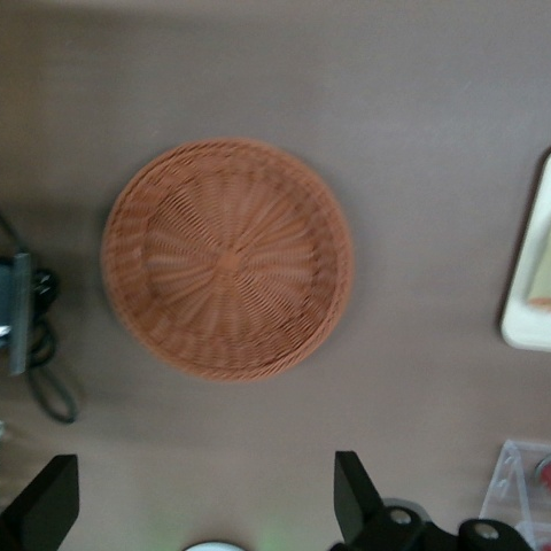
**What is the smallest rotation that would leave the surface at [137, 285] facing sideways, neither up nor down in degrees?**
38

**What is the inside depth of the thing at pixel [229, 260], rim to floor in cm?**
4.5

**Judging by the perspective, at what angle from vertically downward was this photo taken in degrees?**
16

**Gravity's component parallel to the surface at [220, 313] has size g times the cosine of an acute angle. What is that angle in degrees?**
88

